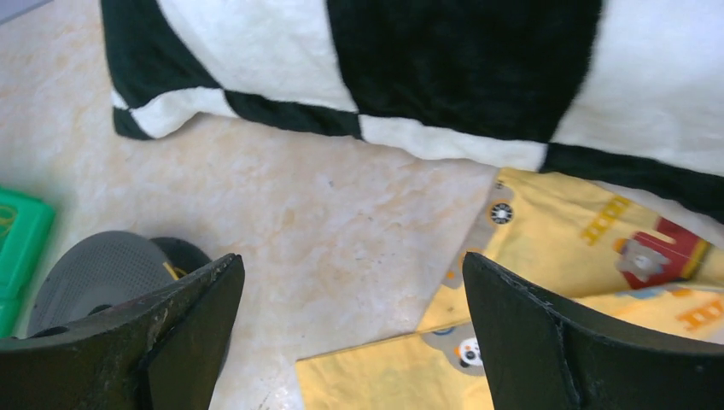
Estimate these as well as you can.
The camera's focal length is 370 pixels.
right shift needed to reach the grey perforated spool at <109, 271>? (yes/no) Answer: No.
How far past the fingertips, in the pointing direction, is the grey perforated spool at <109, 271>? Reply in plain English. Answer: The axial distance from the jaws to the grey perforated spool at <109, 271> is 10.6cm.
